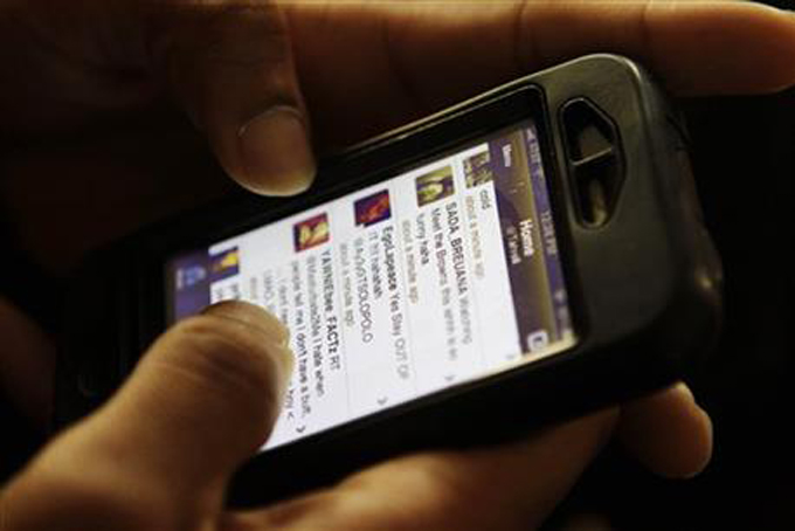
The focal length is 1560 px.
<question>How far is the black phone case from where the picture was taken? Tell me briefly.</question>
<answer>Approximately 26.8cm.</answer>
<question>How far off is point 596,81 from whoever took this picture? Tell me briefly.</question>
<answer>Close to 28.4cm.</answer>
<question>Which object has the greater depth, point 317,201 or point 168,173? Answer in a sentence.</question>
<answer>The more distant is point 168,173.</answer>
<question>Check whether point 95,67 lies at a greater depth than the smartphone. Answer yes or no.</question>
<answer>Yes</answer>
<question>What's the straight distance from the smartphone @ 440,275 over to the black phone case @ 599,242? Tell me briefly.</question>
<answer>About 3.5cm apart.</answer>
